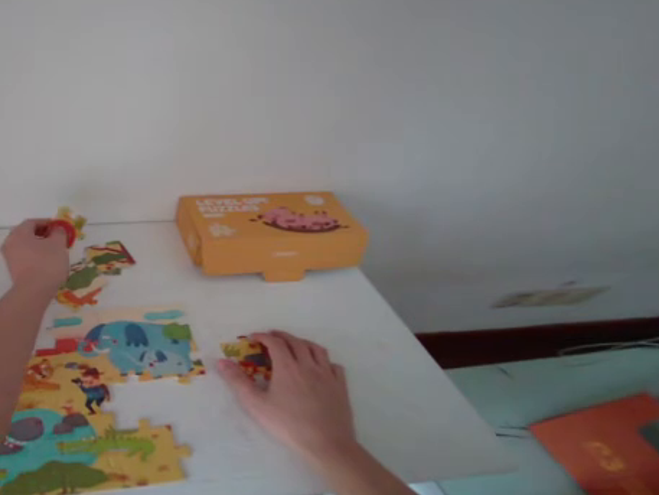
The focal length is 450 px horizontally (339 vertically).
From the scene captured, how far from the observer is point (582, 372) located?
3.484 ft

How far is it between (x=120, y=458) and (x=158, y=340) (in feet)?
0.52

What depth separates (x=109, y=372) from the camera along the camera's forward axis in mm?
420

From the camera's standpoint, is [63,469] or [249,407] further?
[249,407]

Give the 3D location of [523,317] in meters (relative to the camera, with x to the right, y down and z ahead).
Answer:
(0.458, 0.245, 1.521)

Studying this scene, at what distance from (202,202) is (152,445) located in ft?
1.31

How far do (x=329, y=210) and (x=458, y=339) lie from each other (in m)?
0.94

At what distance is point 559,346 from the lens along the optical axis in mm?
1707

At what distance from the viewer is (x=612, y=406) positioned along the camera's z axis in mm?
832

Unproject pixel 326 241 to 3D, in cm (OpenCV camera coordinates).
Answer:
(-0.6, -1.0, 65.0)

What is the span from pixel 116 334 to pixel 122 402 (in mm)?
97

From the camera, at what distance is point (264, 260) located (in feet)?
1.99

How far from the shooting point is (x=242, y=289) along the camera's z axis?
58.3cm

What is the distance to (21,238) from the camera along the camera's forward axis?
1.316ft

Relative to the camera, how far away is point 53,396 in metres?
0.37

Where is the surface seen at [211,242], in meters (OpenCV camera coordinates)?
(-0.136, -0.008, 0.562)

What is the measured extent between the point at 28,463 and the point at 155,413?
128 mm

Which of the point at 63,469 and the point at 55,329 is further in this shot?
the point at 55,329

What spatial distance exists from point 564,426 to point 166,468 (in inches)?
26.68

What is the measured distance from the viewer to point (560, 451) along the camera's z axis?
867 mm
